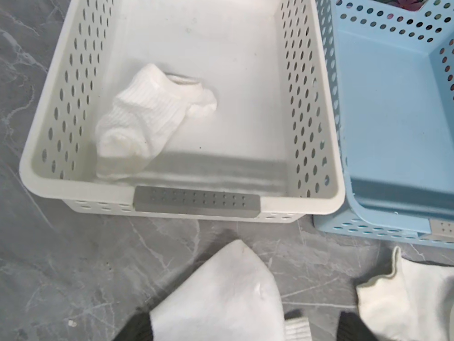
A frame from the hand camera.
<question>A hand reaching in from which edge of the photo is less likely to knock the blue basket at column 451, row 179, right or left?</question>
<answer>left</answer>
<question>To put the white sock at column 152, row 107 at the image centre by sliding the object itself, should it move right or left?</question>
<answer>right</answer>
